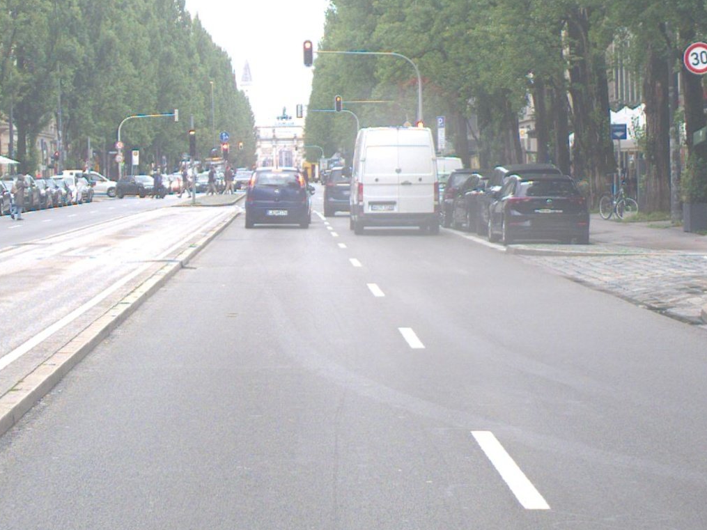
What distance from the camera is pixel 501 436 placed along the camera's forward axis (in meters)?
13.6

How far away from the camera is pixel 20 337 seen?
65.3 ft

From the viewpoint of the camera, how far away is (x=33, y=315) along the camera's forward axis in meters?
23.1

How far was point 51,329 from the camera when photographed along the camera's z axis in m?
20.8

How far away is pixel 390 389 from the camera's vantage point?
16.5 meters

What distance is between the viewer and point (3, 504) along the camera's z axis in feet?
35.4

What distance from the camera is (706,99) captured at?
5592 cm

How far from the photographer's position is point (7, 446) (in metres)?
12.9

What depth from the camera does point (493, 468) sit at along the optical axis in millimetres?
12077

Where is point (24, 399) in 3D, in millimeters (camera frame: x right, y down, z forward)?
(-2032, 826, 14716)
